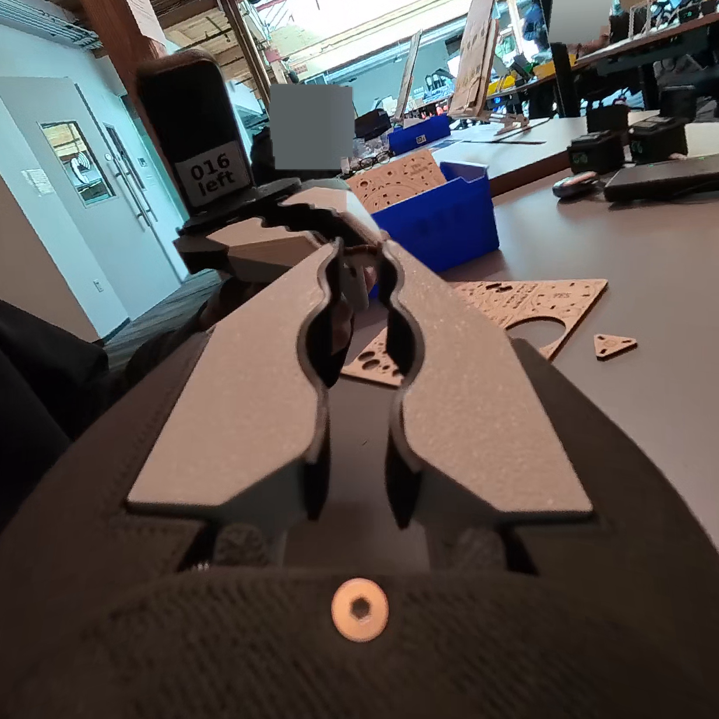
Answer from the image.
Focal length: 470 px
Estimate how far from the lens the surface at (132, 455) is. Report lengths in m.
roughly 0.07 metres

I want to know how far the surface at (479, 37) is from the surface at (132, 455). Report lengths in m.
roughly 1.42 metres

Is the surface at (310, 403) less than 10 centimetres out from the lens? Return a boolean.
true

